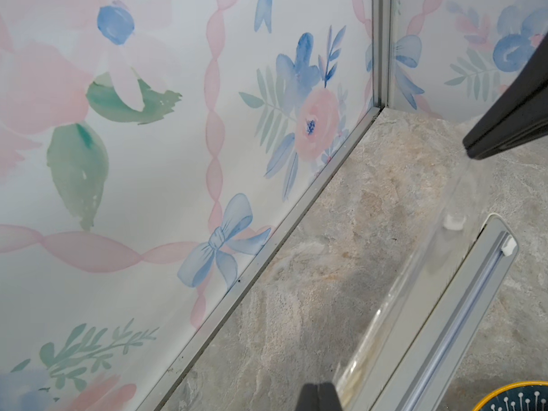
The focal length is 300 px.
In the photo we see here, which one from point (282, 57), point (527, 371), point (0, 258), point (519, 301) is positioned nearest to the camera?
point (0, 258)

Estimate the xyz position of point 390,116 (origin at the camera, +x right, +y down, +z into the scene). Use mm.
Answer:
(259, -182, 647)

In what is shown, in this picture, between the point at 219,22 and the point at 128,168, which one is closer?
the point at 128,168

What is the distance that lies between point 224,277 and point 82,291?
0.193 m

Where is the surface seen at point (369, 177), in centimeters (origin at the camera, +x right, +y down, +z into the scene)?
(18.0, -4.8, 55.1)

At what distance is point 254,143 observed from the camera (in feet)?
1.488

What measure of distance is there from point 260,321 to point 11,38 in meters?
0.359

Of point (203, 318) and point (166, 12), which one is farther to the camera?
point (203, 318)

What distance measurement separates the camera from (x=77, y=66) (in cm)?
27.7

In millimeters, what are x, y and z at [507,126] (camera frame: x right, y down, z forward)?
(102, -32, 120)

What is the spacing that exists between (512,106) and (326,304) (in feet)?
1.139

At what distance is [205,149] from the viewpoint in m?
0.393

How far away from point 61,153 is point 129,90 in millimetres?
79

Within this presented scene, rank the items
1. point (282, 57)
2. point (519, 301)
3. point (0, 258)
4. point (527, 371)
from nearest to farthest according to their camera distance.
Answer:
point (0, 258), point (527, 371), point (519, 301), point (282, 57)

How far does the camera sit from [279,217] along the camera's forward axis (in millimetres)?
550

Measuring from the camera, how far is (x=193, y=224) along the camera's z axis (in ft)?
1.350

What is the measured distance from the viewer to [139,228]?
356 millimetres

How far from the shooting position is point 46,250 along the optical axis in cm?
29.5

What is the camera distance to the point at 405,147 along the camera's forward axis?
576 millimetres

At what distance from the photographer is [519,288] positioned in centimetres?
35.5

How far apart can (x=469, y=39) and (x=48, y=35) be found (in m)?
0.619

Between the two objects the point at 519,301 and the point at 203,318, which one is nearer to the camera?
the point at 519,301

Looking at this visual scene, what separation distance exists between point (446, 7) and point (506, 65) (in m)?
0.149
